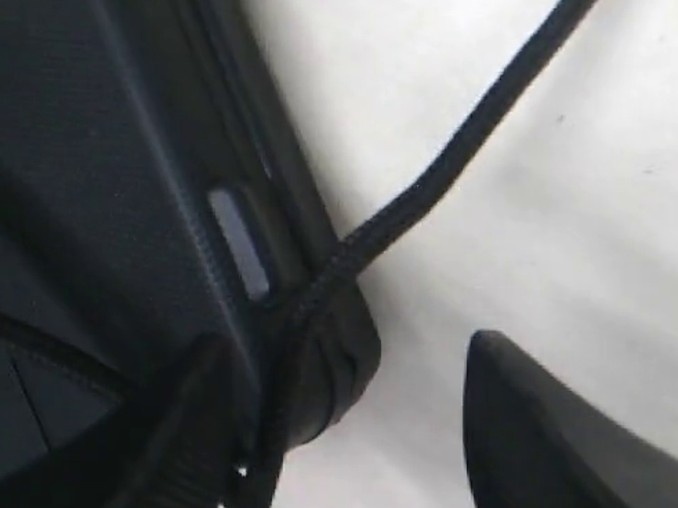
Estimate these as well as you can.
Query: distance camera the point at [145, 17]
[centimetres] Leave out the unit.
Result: 14.9
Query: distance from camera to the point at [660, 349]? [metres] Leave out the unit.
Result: 0.168
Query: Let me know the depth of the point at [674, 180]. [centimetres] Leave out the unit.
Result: 16.0
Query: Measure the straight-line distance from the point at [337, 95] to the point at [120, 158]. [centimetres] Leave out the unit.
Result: 6.7
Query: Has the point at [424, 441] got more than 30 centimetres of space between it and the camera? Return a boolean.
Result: False
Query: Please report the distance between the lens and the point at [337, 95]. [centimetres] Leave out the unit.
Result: 19.2
